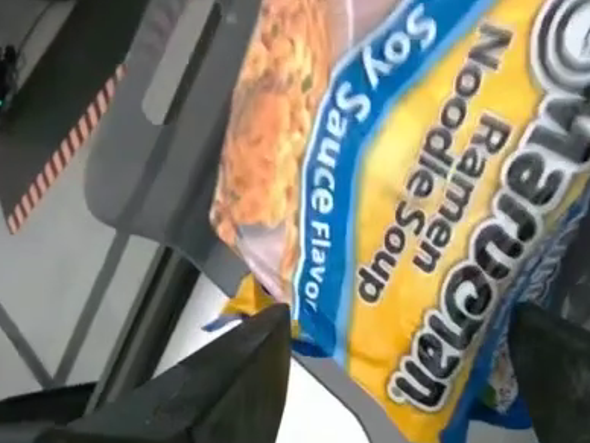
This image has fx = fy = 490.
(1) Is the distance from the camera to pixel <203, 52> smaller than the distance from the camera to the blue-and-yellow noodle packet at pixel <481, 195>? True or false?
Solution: False
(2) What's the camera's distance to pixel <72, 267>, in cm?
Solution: 184.7
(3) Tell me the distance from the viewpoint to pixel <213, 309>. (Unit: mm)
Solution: 265
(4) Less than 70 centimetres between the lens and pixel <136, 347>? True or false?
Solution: True
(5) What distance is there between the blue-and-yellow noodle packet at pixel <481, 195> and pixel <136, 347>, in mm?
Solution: 238
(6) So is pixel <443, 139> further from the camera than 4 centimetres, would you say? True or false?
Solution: True
